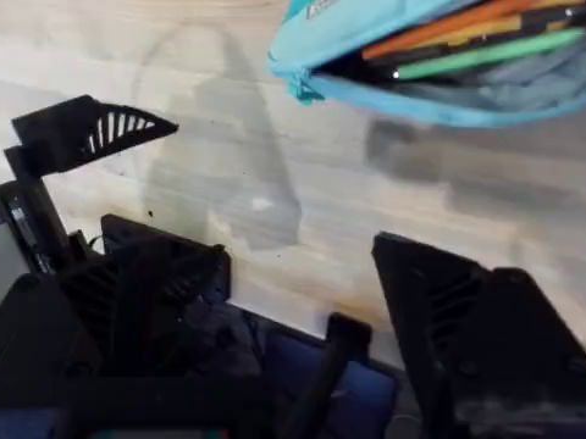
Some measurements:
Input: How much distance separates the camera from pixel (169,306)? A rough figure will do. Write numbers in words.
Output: Three hundred twenty-seven millimetres
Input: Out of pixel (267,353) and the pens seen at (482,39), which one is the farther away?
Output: Pixel (267,353)
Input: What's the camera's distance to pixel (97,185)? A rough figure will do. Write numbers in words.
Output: Five hundred seventy-eight millimetres
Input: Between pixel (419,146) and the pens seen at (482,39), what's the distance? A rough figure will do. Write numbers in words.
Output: Ninety-nine millimetres
